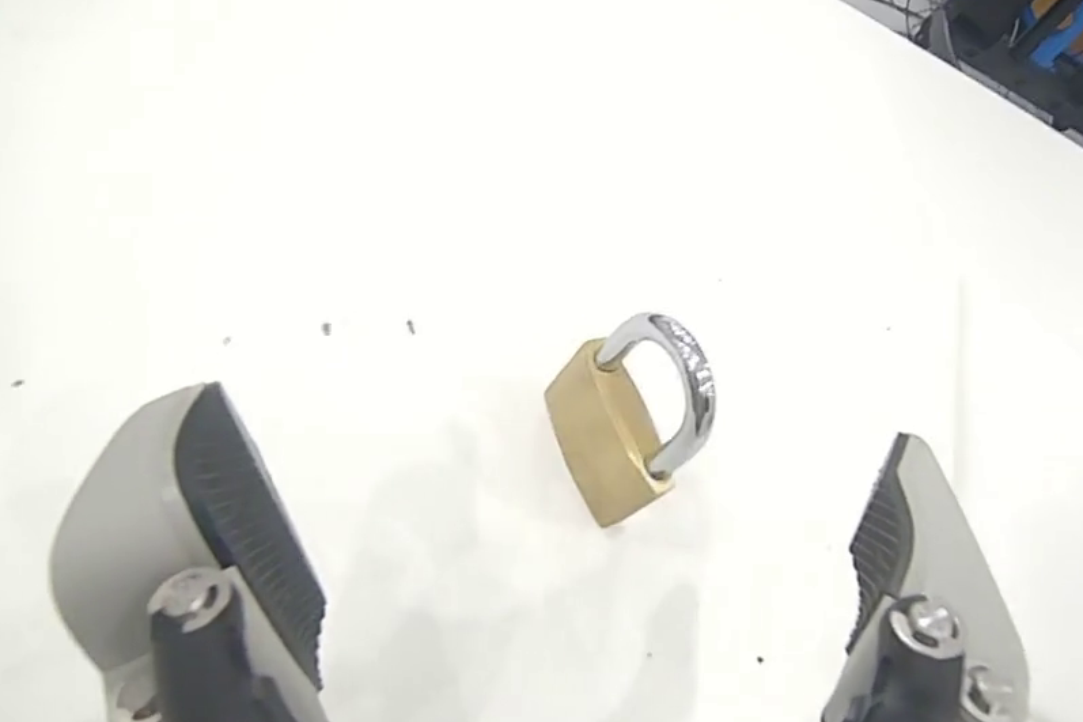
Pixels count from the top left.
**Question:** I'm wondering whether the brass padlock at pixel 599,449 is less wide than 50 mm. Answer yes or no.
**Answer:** Yes.

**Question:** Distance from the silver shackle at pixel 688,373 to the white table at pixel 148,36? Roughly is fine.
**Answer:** 20 cm or so.

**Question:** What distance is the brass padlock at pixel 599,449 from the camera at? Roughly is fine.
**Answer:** Its depth is about 18 cm.

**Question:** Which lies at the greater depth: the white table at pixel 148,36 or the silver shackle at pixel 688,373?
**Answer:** The white table, I'd say.

